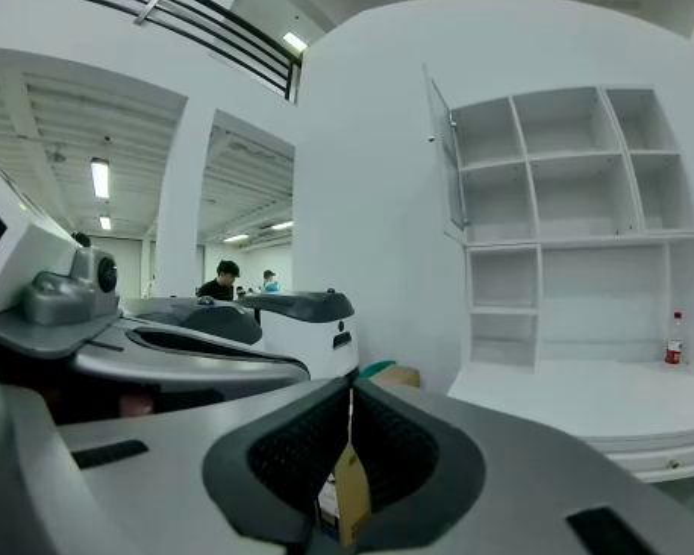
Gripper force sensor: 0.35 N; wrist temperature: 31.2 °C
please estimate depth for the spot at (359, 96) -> approximately 1.450 m
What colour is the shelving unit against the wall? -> White
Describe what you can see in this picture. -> A grey and black robot gripper is in the foreground of a white room with a shelving unit and desk on the right, a bottle on the desk, and people in the background on the left.
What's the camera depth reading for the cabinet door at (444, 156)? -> approximately 0.651 m
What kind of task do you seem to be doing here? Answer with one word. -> Grasping
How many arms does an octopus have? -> An octopus has eight arms.
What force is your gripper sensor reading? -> 0.35 N
